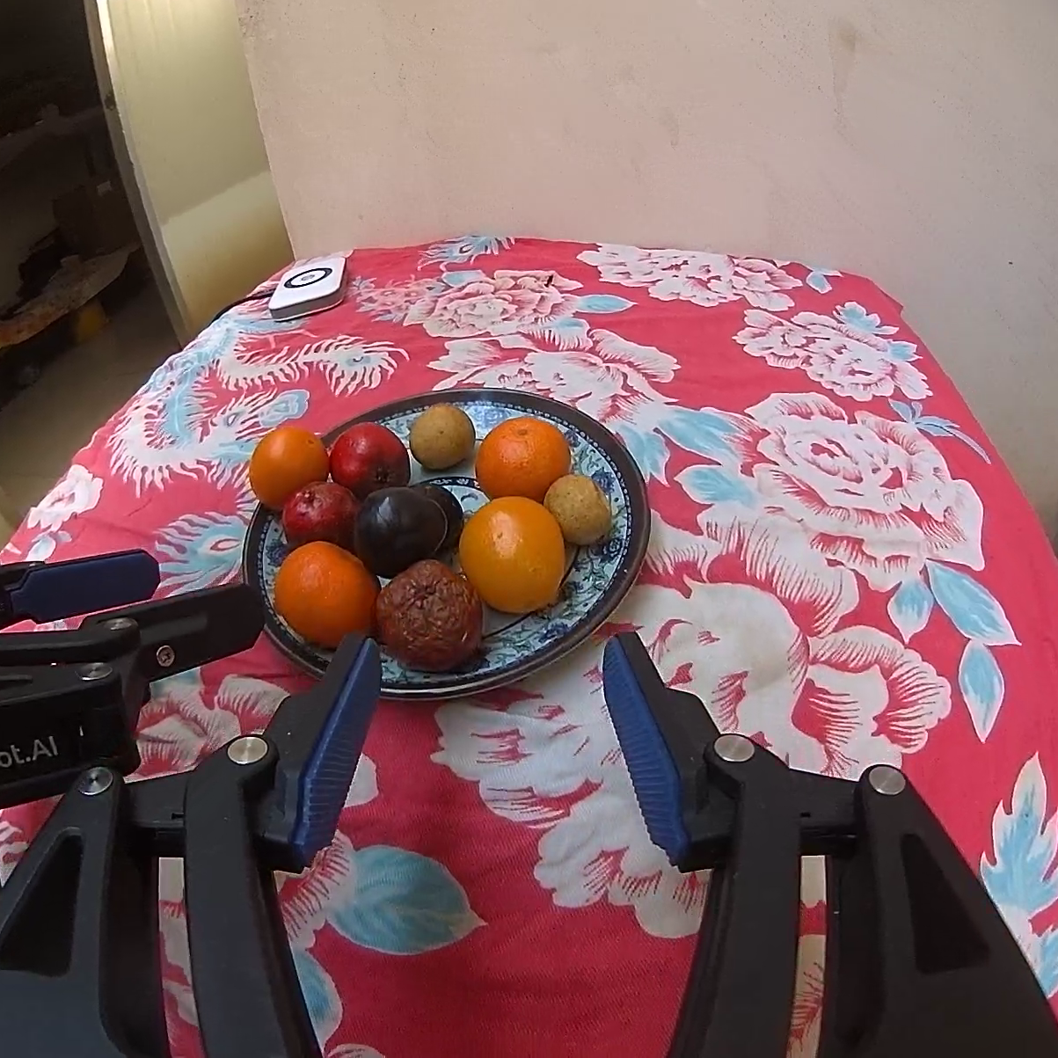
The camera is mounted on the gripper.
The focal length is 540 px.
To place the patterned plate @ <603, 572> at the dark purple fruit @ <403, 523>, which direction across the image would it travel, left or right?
left
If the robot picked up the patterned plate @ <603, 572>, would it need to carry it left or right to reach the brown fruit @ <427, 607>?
left
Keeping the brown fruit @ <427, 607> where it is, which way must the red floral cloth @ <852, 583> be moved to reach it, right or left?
left
